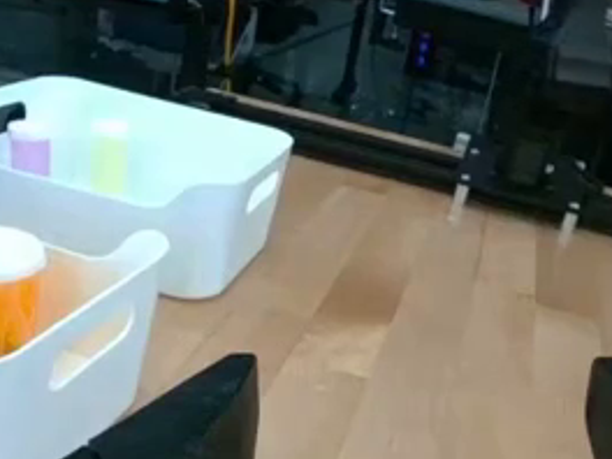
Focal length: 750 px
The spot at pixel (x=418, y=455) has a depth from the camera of 36.6 centimetres.
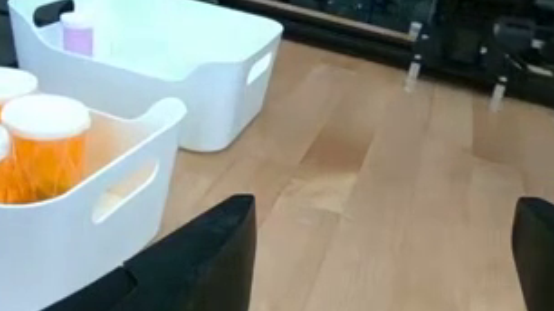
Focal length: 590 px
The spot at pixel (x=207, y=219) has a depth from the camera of 9.7 centimetres.
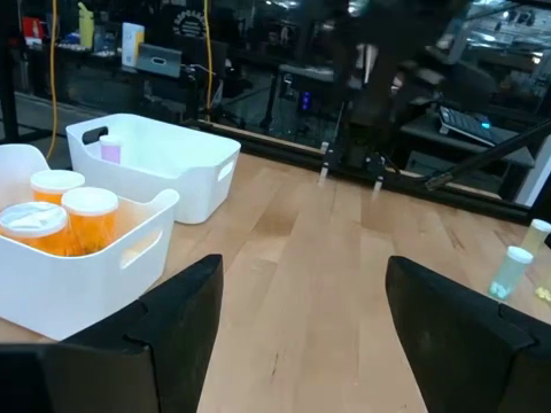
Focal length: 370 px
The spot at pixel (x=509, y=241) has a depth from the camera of 61.8 centimetres.
